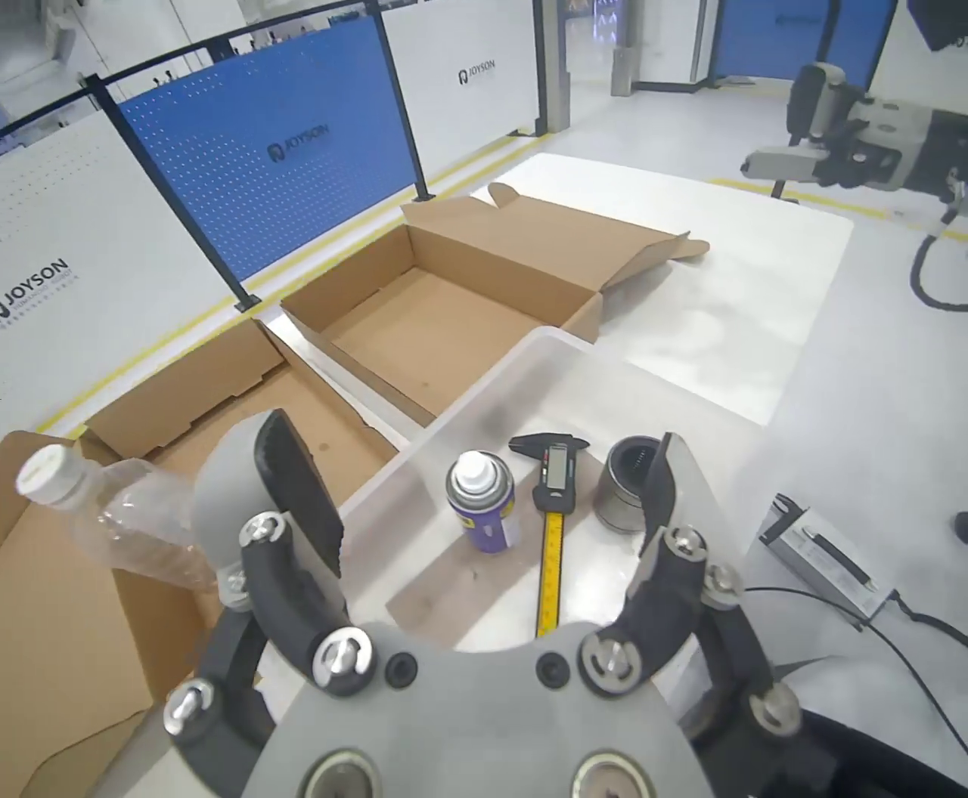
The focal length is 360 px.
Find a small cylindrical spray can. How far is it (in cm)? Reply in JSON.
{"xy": [482, 502], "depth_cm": 21.7}
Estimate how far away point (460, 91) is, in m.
2.43
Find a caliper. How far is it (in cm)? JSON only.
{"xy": [550, 522], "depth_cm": 29.1}
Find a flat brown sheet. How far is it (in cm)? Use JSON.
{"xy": [453, 596], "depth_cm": 27.8}
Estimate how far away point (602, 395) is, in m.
0.31
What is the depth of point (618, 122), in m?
2.93
